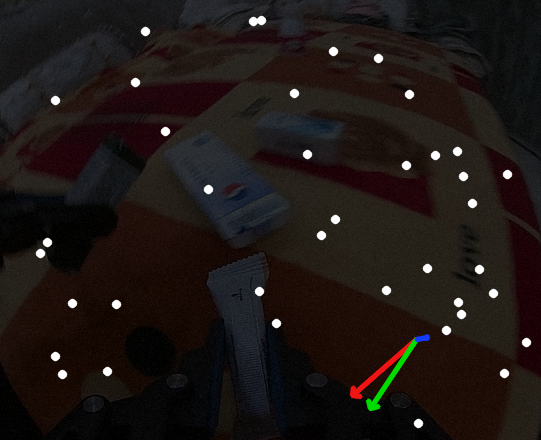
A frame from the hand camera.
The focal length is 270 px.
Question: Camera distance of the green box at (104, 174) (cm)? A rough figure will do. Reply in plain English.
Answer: It's about 11 cm away.

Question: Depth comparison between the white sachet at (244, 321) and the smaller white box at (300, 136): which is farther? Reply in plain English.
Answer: The smaller white box, it's more distant.

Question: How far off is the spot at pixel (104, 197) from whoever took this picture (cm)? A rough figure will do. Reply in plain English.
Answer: I'd say 11 cm.

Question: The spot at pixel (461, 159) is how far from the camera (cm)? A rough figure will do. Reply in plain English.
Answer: I'd estimate 23 cm.

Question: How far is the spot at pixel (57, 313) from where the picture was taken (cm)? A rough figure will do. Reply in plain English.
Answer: About 14 cm from the camera.

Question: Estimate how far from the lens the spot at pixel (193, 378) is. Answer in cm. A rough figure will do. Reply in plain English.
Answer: 7 cm, roughly.

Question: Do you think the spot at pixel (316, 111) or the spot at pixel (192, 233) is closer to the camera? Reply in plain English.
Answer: the spot at pixel (192, 233)

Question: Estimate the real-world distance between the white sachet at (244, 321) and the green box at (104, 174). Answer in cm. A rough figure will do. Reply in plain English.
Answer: About 9 cm.

